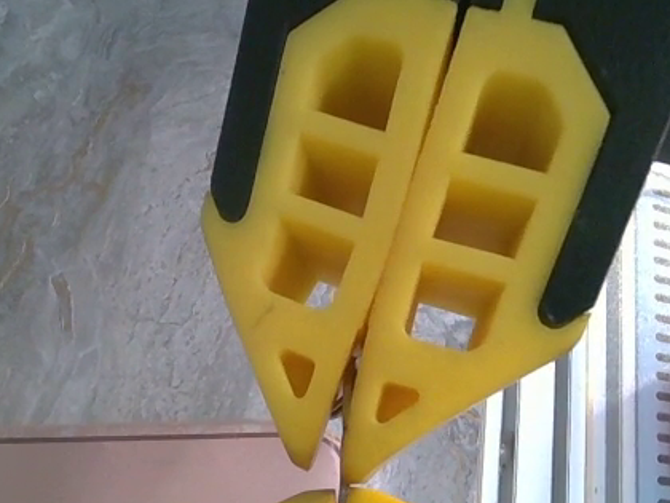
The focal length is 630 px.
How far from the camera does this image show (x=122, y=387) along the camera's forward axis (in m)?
0.254

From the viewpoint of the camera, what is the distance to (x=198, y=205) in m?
0.287

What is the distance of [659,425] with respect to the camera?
326 mm

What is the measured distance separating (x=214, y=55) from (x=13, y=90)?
93 millimetres

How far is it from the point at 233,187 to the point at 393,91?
2.5 cm

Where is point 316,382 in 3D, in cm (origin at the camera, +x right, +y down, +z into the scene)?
(-0.2, 1.8, 8.3)

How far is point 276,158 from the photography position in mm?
83

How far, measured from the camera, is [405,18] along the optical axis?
0.078 m

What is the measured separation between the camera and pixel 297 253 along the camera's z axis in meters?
0.094

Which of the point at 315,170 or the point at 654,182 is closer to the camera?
the point at 315,170

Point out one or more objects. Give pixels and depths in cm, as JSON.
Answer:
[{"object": "key", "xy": [345, 483], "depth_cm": 8.5}]

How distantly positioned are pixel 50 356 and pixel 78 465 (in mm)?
97

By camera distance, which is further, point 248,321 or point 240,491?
point 240,491

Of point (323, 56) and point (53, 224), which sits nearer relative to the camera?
point (323, 56)

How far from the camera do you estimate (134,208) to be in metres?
0.277

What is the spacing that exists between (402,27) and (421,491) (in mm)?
244

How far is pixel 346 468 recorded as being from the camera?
84mm

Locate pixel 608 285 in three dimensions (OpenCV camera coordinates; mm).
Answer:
(149, 19, 342)
